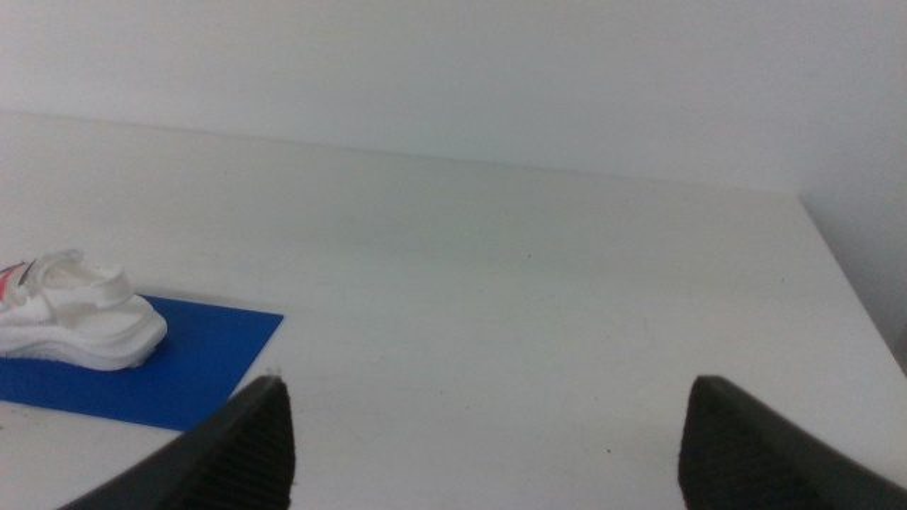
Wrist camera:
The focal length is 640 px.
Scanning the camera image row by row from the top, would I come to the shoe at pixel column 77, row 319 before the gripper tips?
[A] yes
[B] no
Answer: [A]
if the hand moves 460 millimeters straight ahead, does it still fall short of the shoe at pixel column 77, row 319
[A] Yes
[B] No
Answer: [B]
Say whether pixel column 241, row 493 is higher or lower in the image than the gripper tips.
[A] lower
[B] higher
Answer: [A]
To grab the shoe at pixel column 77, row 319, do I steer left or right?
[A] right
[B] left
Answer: [B]
